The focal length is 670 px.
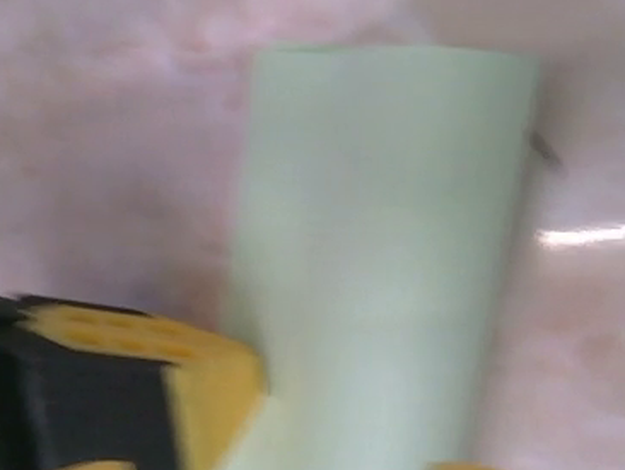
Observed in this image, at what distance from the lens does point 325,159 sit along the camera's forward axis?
0.589 ft

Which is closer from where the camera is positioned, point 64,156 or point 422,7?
point 422,7

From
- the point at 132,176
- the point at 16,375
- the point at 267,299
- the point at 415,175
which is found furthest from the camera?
the point at 132,176

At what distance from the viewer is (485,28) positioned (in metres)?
0.156

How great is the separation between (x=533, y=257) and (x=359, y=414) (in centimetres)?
6.2

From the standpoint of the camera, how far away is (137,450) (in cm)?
15.0

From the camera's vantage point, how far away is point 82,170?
226 millimetres

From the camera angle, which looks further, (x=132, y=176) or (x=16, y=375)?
(x=132, y=176)

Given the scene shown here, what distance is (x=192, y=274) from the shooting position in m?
0.206

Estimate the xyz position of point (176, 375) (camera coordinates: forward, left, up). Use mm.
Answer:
(157, 32, -33)

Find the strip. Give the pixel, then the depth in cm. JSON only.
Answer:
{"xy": [388, 284], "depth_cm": 17.3}

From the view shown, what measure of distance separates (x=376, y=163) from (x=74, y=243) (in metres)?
0.118

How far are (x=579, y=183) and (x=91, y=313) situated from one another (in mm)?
129

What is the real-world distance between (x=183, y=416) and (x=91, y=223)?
0.314 feet

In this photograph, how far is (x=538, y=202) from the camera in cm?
15.3

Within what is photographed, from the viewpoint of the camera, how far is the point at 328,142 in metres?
0.178

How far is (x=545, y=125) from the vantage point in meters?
0.151

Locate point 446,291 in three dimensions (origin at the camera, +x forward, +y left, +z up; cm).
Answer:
(16.6, -3.2, -1.4)
